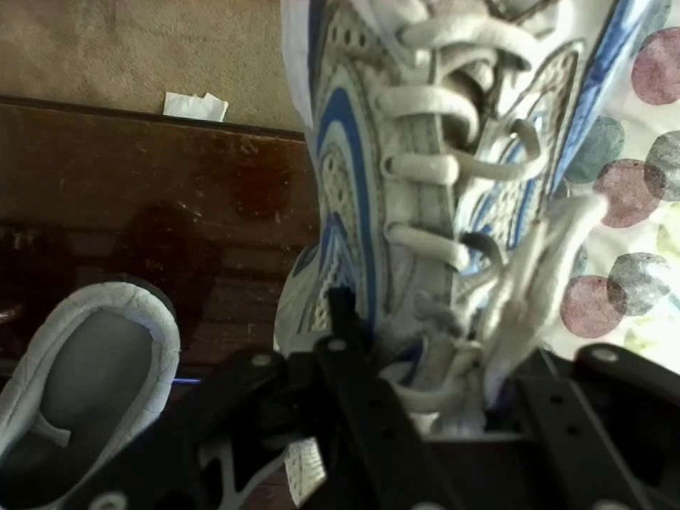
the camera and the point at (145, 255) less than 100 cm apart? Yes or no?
Yes
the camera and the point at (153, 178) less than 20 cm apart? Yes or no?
No
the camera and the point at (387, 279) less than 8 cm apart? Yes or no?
No
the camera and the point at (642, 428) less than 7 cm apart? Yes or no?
No
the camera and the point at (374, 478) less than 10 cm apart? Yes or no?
Yes
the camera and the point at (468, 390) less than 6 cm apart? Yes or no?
No
